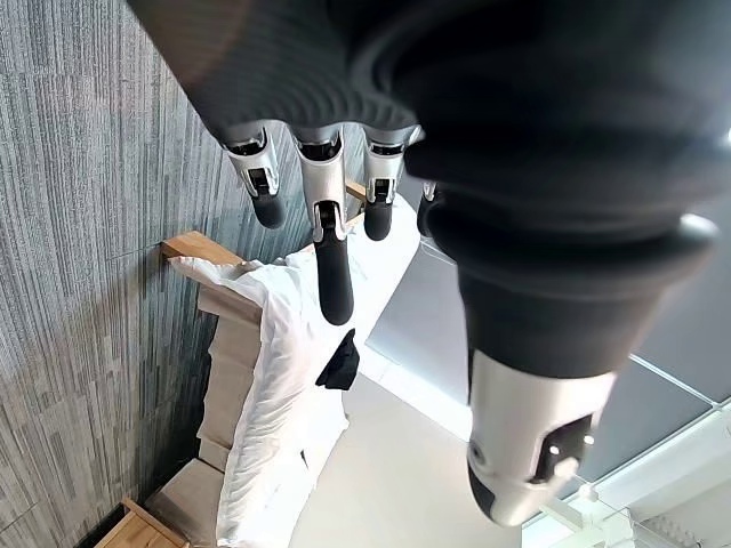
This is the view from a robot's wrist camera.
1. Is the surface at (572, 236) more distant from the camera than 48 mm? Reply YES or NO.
YES
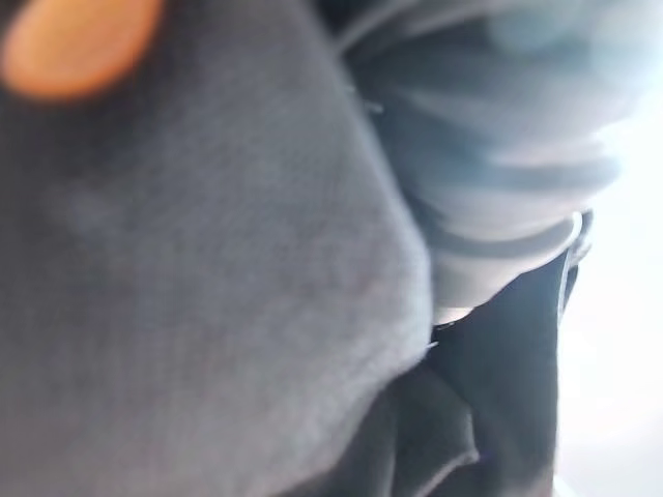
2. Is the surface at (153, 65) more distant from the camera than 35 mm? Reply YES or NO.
YES
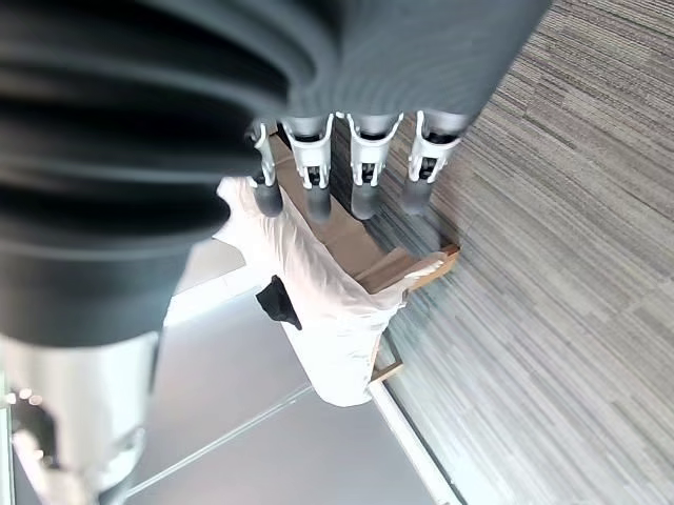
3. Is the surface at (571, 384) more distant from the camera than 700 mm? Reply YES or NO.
YES
